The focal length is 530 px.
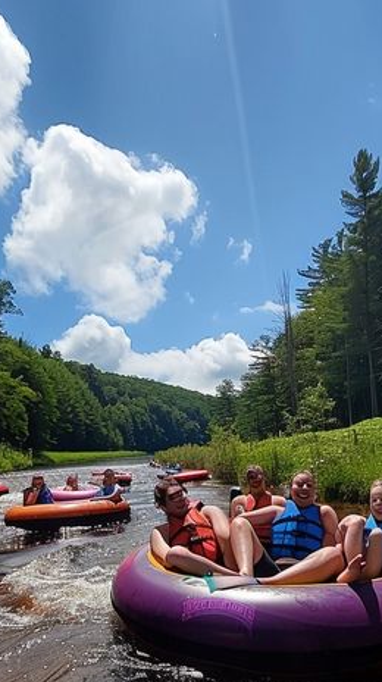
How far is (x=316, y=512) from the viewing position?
4189mm

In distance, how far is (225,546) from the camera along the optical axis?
4.12 meters

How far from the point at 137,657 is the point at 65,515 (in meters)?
6.08

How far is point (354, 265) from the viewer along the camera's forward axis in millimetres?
31225

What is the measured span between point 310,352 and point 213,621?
31.7 metres

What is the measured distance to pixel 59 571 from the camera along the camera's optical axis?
261 inches

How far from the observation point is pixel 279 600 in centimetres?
312

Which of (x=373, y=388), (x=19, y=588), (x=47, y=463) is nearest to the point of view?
(x=19, y=588)

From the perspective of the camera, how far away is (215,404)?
53.1 meters

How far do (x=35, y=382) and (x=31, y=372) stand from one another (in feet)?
3.88

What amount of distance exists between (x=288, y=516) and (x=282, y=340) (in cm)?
3532

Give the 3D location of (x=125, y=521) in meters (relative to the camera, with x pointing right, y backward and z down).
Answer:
(-1.35, -10.58, 3.73)

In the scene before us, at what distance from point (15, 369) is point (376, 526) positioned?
55.6 metres

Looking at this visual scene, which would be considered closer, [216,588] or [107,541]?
[216,588]

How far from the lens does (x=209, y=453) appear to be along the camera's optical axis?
23.9 meters

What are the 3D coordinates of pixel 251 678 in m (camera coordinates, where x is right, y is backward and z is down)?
(0.40, -3.14, 2.21)

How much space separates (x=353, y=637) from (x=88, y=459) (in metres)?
54.6

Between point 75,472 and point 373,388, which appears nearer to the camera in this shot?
point 373,388

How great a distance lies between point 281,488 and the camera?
46.6 feet

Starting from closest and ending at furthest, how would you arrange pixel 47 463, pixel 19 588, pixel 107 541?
pixel 19 588
pixel 107 541
pixel 47 463

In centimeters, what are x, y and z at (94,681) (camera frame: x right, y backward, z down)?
(-66, -328, 230)

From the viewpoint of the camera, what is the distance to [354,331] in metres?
31.0

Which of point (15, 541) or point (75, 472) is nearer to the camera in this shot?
point (15, 541)
